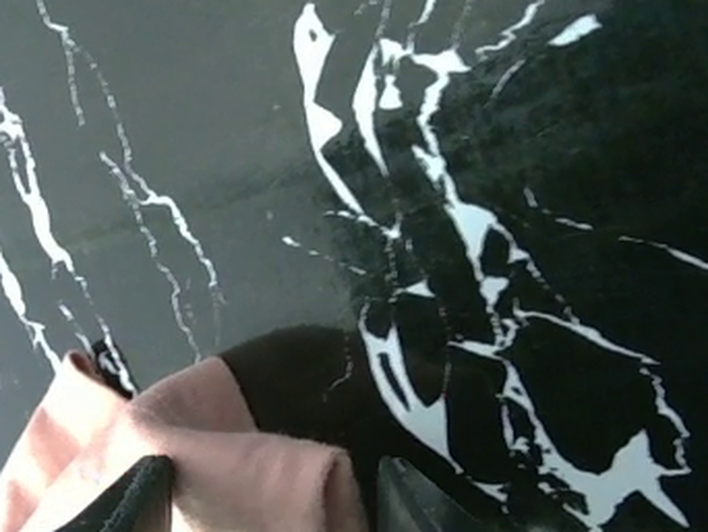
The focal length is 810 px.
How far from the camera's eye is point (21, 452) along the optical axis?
221 millimetres

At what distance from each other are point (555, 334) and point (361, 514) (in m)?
0.047

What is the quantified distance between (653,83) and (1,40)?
0.155 meters

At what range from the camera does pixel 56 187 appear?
19.8cm

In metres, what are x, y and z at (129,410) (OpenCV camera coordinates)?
(-0.045, 0.029, 0.158)

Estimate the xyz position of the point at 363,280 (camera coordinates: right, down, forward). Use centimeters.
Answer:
(0.1, 0.3, 14.3)

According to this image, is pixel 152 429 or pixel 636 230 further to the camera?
pixel 152 429

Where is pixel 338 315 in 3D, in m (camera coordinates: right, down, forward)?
(-0.003, 0.009, 0.149)

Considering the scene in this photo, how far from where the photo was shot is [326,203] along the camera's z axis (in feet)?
0.472

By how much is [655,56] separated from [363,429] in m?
0.082

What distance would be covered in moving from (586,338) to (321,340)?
0.173 ft

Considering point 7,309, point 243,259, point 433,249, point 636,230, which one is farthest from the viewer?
point 7,309

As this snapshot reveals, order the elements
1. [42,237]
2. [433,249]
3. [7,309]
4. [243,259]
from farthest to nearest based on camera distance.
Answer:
[7,309]
[42,237]
[243,259]
[433,249]

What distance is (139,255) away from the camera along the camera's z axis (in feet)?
0.604

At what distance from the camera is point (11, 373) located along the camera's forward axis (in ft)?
0.815

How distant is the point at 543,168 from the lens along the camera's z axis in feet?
0.383

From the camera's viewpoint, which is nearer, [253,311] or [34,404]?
[253,311]

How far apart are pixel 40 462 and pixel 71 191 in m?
0.080

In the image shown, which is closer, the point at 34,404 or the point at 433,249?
the point at 433,249

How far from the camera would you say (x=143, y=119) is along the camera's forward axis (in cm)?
16.9

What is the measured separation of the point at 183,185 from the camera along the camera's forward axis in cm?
16.7

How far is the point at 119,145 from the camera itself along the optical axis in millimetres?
178

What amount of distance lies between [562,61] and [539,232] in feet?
0.076
